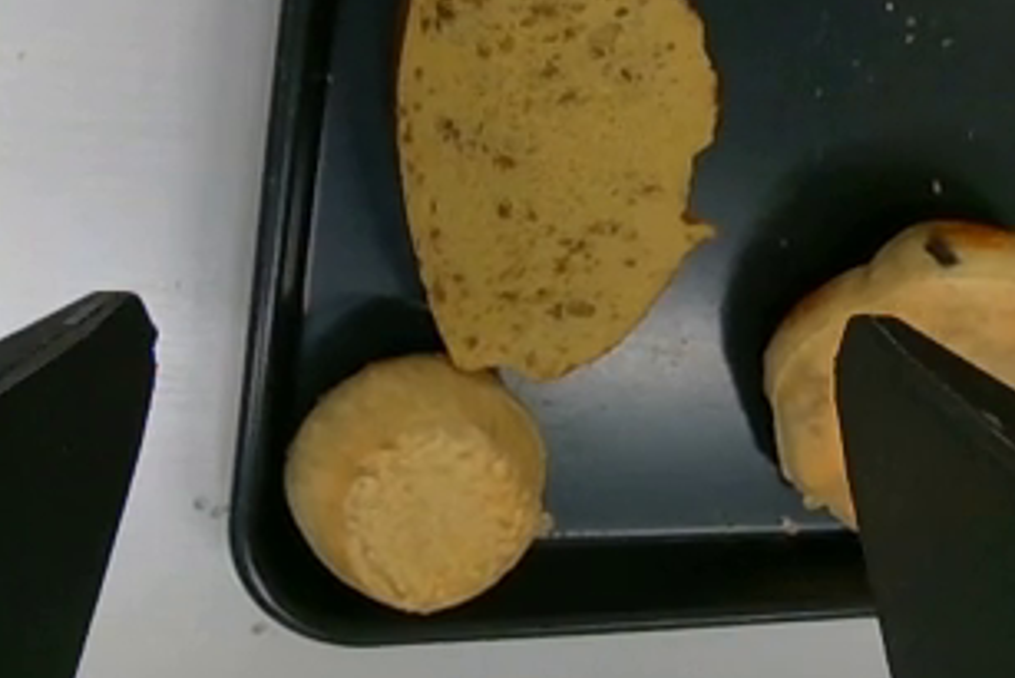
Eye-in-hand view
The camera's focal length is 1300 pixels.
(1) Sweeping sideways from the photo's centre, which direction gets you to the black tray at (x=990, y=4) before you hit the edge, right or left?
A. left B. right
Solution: B. right
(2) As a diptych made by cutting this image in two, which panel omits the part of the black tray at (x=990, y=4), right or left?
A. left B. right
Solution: A. left
